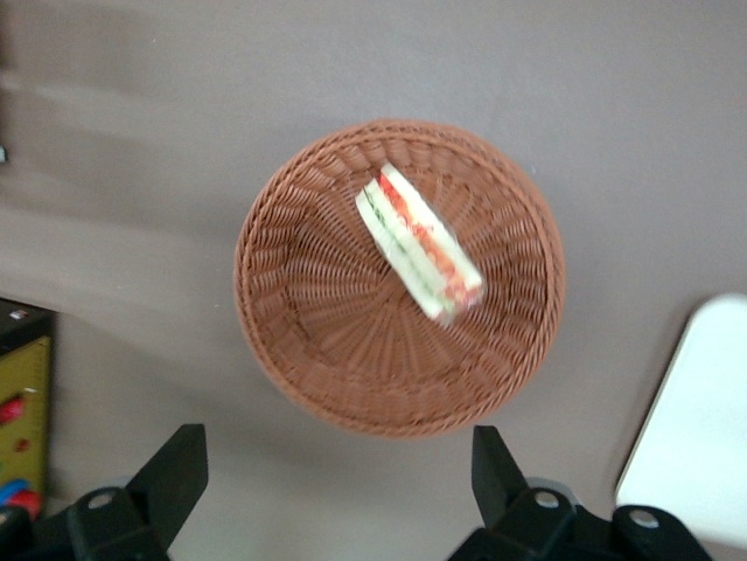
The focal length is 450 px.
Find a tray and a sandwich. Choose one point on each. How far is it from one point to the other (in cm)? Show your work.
Tray: pixel (699, 422), depth ≈ 47.7 cm
Sandwich: pixel (419, 244), depth ≈ 34.6 cm
Gap across the image ≈ 35.7 cm
Depth gap = 47.7 − 34.6 = 13.1 cm
Straight-line distance = √(gap across the image² + depth gap²) = √(35.7² + 13.1²) = 38.0 cm
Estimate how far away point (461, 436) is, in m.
0.50
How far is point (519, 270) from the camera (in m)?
0.42
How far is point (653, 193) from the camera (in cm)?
42.1
